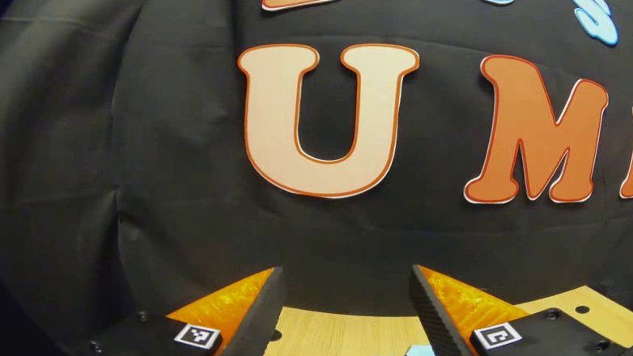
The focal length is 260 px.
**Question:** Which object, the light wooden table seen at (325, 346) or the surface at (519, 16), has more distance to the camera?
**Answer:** the light wooden table seen at (325, 346)

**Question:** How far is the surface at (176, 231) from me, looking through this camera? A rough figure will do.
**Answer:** about 55 centimeters

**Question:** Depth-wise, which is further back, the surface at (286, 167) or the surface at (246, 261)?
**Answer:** the surface at (246, 261)

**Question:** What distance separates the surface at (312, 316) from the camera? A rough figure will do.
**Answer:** about 59 centimeters

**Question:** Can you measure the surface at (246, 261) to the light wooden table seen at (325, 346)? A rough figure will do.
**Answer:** about 30 centimeters

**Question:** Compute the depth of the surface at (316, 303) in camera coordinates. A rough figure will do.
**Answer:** about 60 centimeters

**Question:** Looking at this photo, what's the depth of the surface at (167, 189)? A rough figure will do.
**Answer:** about 53 centimeters

